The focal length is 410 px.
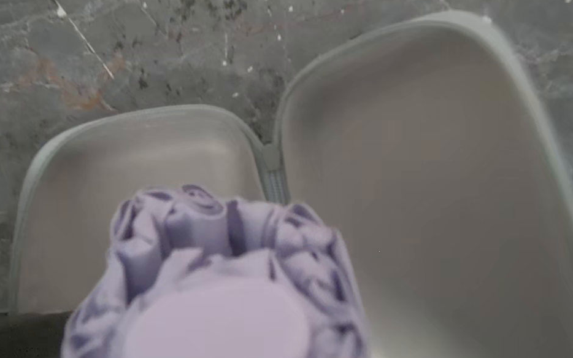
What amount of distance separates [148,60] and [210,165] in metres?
0.049

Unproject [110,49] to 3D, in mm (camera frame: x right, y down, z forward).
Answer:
(-74, -51, 162)

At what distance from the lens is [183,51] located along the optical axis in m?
0.164

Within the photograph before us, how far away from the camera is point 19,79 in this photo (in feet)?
0.521

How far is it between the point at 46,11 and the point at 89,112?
0.150 feet

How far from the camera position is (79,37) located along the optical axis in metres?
0.161

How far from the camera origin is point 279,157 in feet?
0.548

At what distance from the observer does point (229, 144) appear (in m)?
0.165

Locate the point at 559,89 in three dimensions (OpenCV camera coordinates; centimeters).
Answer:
(10.9, -3.5, 17.7)

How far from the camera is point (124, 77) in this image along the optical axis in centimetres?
16.2

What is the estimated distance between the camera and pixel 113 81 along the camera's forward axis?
162mm

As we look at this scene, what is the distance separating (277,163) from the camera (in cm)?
16.6

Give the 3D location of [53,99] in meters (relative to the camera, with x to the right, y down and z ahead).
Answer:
(-0.097, -0.031, 0.160)

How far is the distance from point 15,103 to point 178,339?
14.6 cm

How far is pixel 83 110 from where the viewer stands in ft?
0.528
